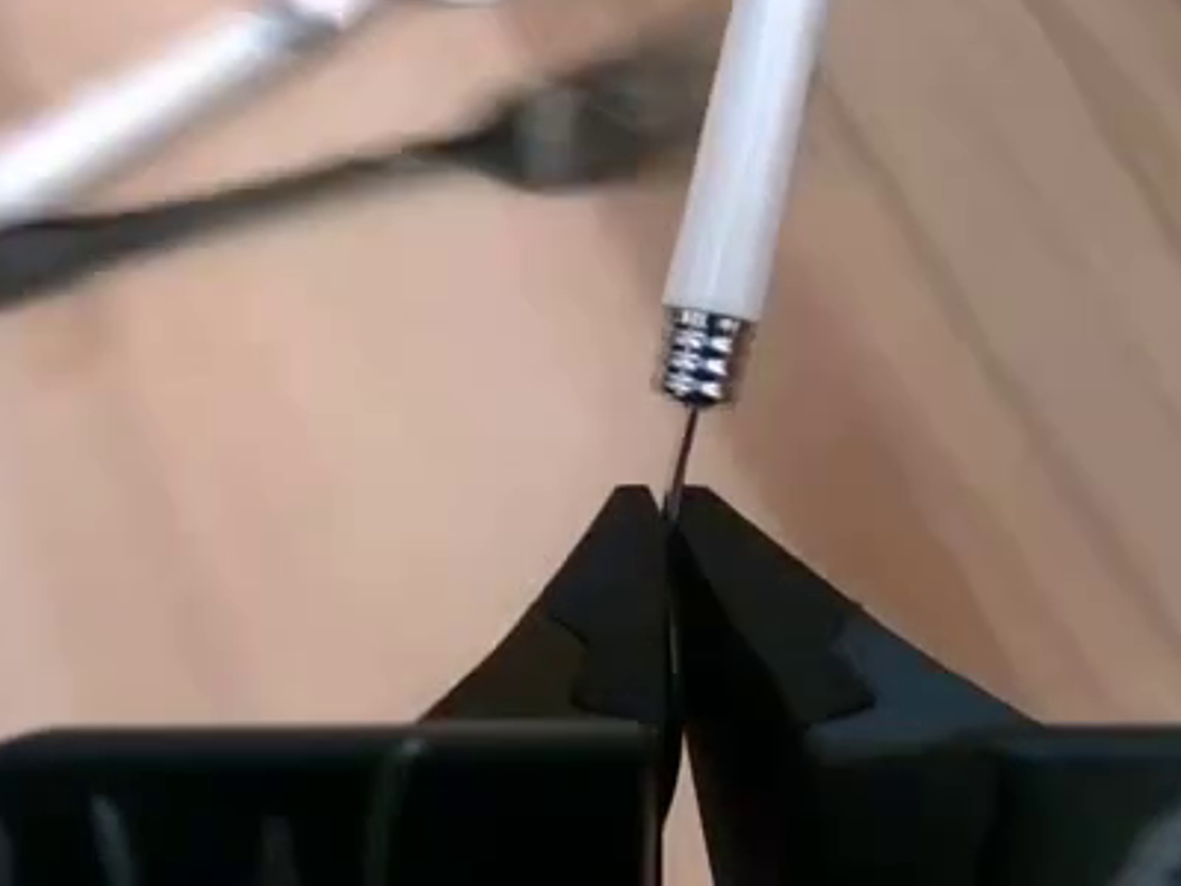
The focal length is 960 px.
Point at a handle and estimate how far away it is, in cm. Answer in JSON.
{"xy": [95, 137], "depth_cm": 22.4}
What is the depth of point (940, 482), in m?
0.18
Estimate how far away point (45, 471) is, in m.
0.22
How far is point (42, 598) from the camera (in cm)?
22.0
